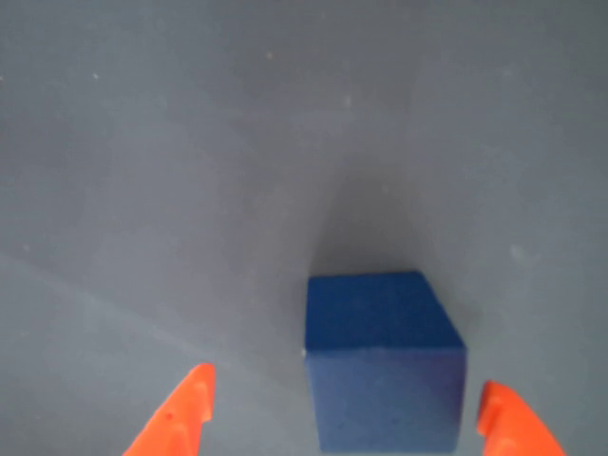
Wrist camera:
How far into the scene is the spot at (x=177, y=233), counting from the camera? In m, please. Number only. 0.151
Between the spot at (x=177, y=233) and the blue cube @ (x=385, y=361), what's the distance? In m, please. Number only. 0.104
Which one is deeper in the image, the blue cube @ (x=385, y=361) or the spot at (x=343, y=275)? spot at (x=343, y=275)
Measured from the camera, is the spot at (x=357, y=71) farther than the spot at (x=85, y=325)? nope
